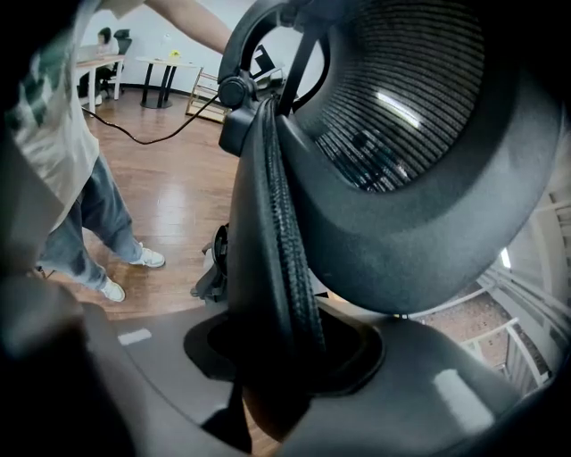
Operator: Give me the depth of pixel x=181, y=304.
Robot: I'd say 70.2 centimeters.
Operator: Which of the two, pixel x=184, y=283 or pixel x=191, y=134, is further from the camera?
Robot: Pixel x=191, y=134 lies farther out.
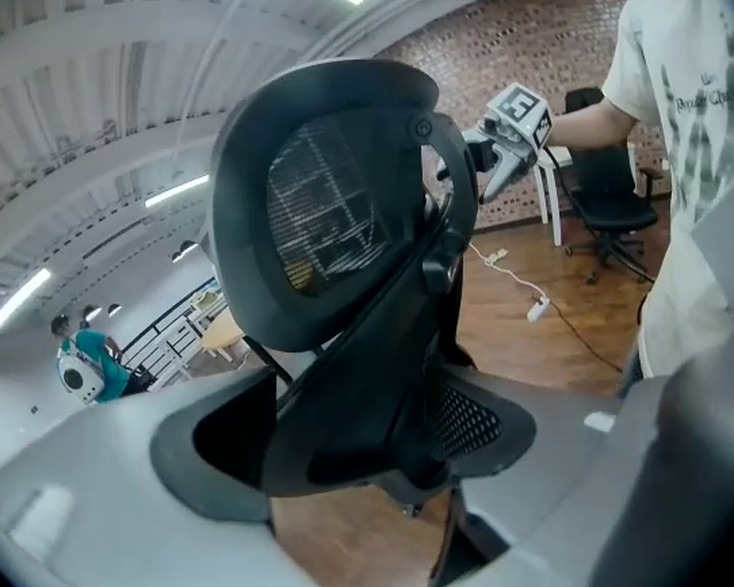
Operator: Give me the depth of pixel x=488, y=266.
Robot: I'd say 178.4 centimeters.
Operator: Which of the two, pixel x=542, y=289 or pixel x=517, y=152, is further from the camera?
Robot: Pixel x=542, y=289 lies farther out.
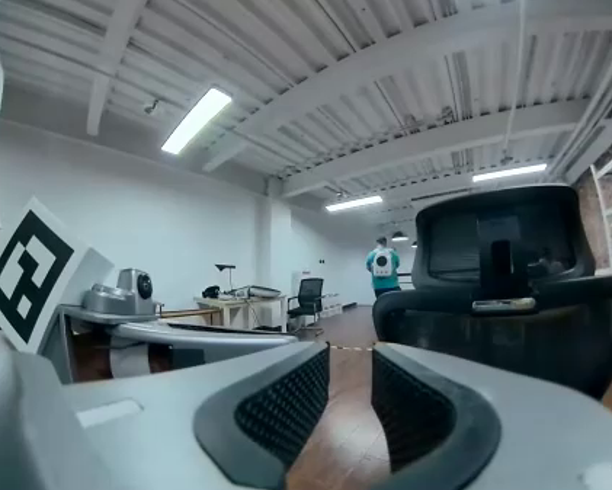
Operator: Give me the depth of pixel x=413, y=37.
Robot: I'd say 122.8 centimeters.
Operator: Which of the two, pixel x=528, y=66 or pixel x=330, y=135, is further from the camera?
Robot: Pixel x=330, y=135 lies farther out.
